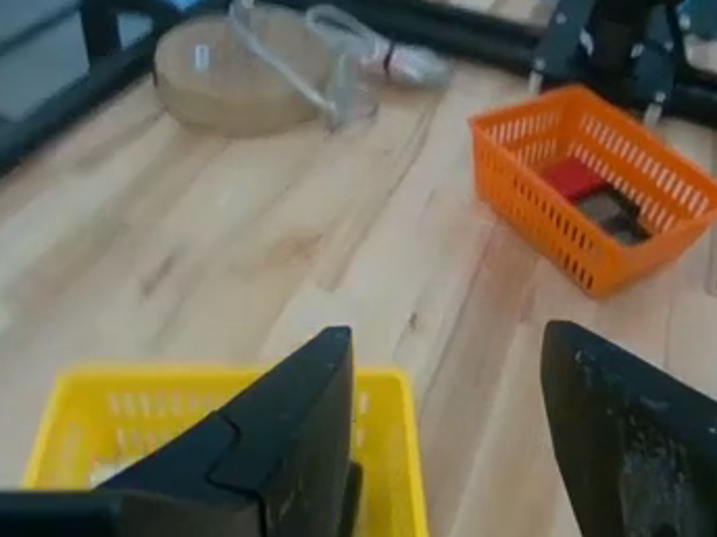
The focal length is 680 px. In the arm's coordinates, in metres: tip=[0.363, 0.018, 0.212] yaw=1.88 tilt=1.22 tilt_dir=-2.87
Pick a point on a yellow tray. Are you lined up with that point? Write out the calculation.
Yellow tray: at (109, 419)
Where the gripper would land if it went straight down: below the image
Gap right in the image ≈ -0.123 m
Gap up in the image ≈ 0.113 m
Image right, in the arm's axes = (cos(yaw), sin(yaw)) = (cos(1.88), sin(1.88)) = (-0.304, 0.953)
Image up, in the arm's axes = (-sin(yaw), cos(yaw)) = (-0.953, -0.304)
Move = gap right · image right + gap up · image up = -0.123 · (-0.304, 0.953) + 0.113 · (-0.953, -0.304) = (-0.070, -0.152) m
Target = tip + move = (0.363, 0.018) + (-0.070, -0.152) = (0.293, -0.134) m
Length of the move = √((-0.070)² + (-0.152)²) = 0.167 m
Lined up (within 0.02 m)? 0.167 ≥ 0.02, so no
